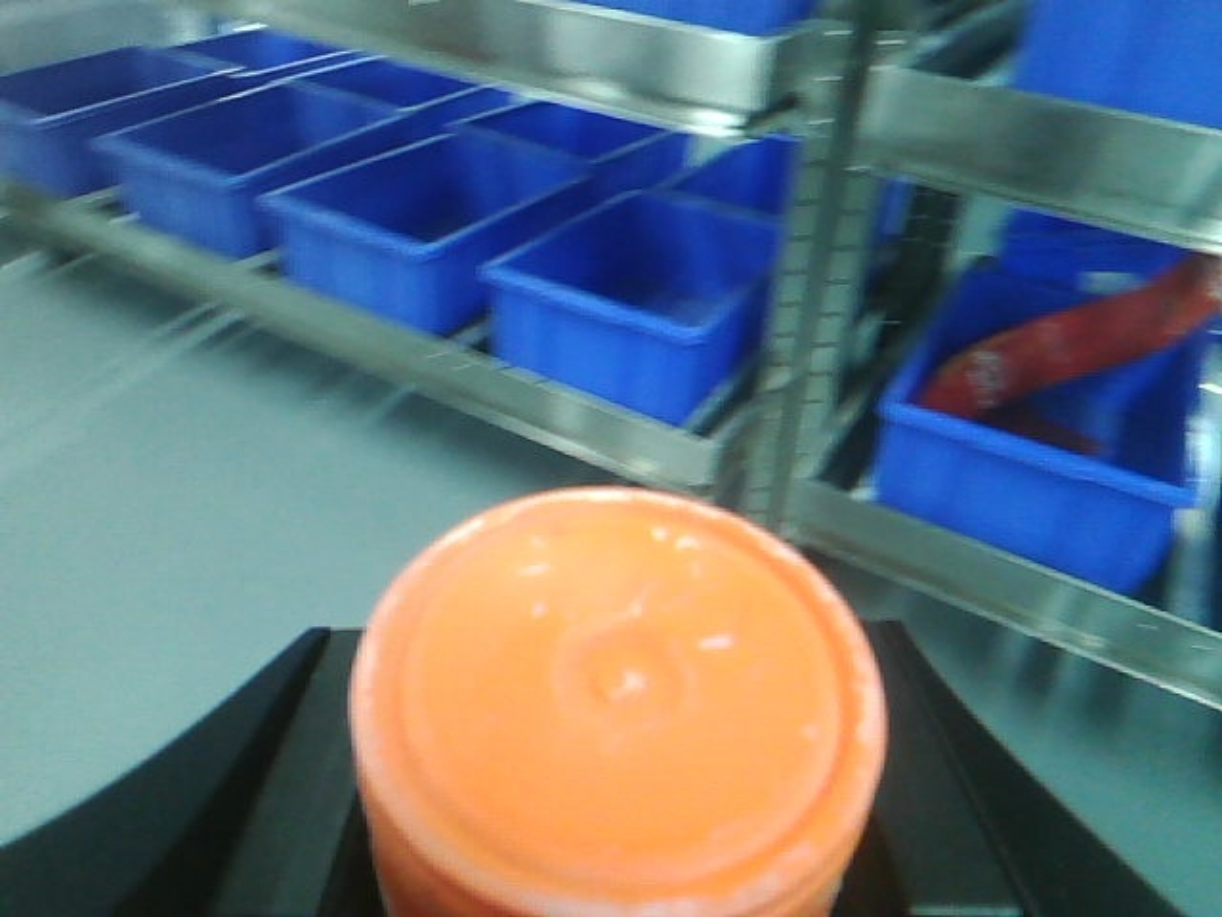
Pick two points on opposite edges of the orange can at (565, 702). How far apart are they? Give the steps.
Actual size ≈ 5.0 cm
Endpoints: (350, 702), (884, 702)
Size in pixels = 884 − 350 = 534 px
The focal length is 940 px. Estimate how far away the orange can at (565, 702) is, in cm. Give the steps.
Distance = focal length × actual size ÷ size in pixels = 940 × 5.0 ÷ 534 = 8.8 cm
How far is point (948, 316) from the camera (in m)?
1.359
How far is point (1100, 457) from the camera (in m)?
1.349
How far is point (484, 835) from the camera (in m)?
0.079
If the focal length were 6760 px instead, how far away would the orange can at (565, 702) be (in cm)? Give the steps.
Distance = focal length × actual size ÷ size in pixels = 6760 × 5.0 ÷ 534 = 63.3 cm
